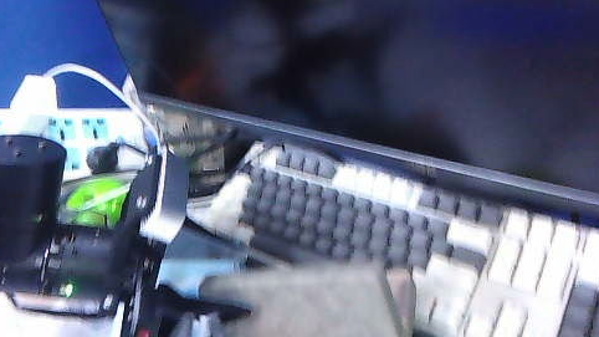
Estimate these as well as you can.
Question for the scene: gripper goes 9 centimetres ahead in its facing direction — is the case at (313, 307) still beyond it? (yes/no)

Yes.

For the case at (313, 307), what's the left/right correction for the gripper? Use centimeters. Leave out the unit. Use signs: + is right.

5.1

